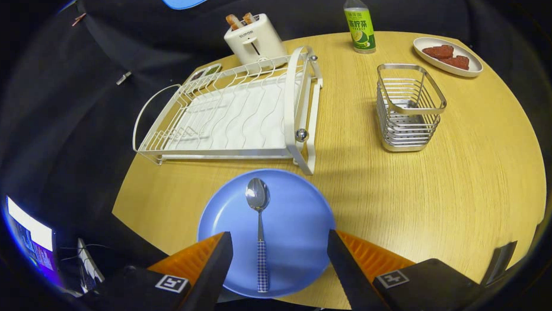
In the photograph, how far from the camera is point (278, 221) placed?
0.248 m

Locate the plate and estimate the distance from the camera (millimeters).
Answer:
(299, 222), 233 millimeters

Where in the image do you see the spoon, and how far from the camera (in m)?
(258,222), 0.254 m

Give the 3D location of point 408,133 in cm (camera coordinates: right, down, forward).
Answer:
(16.6, -3.3, 20.2)

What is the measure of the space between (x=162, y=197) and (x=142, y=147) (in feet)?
0.515

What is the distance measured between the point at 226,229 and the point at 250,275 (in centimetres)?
8.9

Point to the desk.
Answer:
(459, 186)

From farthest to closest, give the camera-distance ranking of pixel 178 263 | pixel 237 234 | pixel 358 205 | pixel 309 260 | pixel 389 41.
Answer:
pixel 389 41 → pixel 237 234 → pixel 358 205 → pixel 309 260 → pixel 178 263

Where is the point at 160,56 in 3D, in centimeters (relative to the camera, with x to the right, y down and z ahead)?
(-58.7, -57.5, 73.3)

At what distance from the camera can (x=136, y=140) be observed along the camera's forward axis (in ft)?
2.478

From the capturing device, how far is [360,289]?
67 mm

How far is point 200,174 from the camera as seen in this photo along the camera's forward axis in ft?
1.205

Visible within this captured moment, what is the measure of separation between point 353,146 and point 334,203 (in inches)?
4.05

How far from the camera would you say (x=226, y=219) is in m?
0.278

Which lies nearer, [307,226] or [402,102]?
[307,226]

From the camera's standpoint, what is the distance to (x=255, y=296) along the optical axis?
0.175 metres

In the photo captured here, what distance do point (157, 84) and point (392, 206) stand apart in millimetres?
1110

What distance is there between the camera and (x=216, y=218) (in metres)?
0.281

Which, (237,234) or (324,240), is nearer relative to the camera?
(324,240)

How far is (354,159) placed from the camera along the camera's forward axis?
0.262 m
